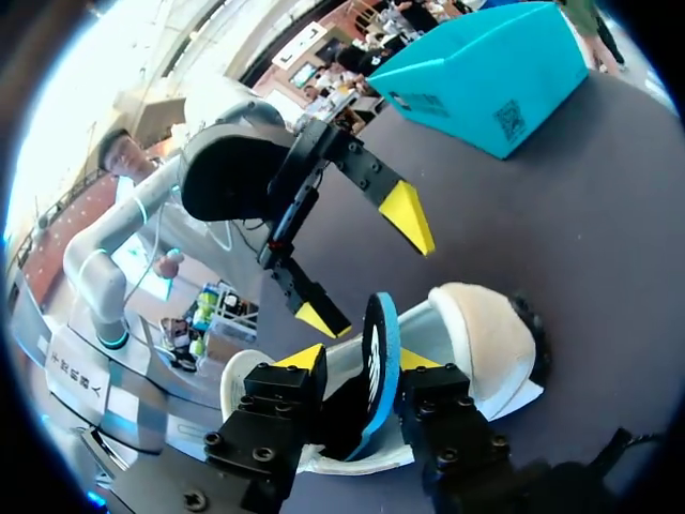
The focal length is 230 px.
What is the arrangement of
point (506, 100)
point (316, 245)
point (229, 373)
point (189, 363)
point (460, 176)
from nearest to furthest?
1. point (229, 373)
2. point (506, 100)
3. point (460, 176)
4. point (316, 245)
5. point (189, 363)

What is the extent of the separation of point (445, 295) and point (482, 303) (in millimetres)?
16

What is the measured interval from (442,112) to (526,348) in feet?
1.04

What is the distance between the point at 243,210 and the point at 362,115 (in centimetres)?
230.7

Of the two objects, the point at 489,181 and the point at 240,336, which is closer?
the point at 489,181

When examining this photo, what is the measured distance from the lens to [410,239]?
0.12 m

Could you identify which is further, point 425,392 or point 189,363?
point 189,363

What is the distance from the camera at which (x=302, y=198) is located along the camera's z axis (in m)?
0.16

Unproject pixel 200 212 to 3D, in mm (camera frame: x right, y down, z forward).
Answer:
(-106, -34, 123)

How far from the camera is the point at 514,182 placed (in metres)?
0.20

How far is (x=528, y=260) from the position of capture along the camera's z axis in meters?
0.16

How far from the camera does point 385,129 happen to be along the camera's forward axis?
1.761 feet

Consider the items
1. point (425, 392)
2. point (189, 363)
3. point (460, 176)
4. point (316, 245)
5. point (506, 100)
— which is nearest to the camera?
point (425, 392)

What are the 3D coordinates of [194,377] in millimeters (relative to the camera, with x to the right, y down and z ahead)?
(-1644, 1148, 1610)

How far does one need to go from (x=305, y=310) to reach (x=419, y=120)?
0.43m

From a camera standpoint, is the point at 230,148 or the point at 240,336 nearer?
the point at 230,148

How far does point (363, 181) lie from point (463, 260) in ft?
0.48

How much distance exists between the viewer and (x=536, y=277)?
0.482 ft

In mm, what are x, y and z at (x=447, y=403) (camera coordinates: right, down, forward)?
(31, 48, 62)

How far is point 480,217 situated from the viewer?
0.713 feet

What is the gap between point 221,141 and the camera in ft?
0.33

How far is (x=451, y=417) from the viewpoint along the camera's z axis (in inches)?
2.18

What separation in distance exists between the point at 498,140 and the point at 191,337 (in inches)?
97.79
